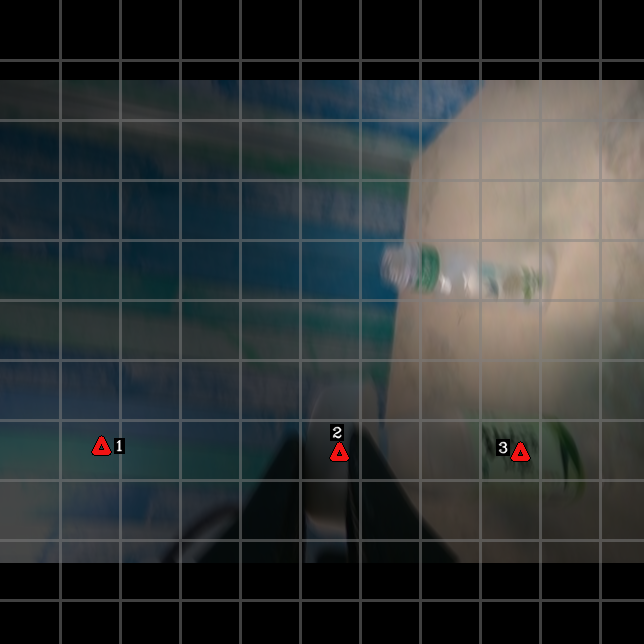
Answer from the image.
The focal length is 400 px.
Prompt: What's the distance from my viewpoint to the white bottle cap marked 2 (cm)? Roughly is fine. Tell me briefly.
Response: It's about 9 centimeters away.

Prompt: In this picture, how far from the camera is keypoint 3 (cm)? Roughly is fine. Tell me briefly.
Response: Approximately 28 centimeters.

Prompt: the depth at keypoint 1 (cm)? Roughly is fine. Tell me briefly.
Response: About 75 centimeters from the camera.

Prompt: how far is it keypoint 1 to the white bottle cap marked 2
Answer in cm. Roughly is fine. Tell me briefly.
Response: The distance is about 82 centimeters.

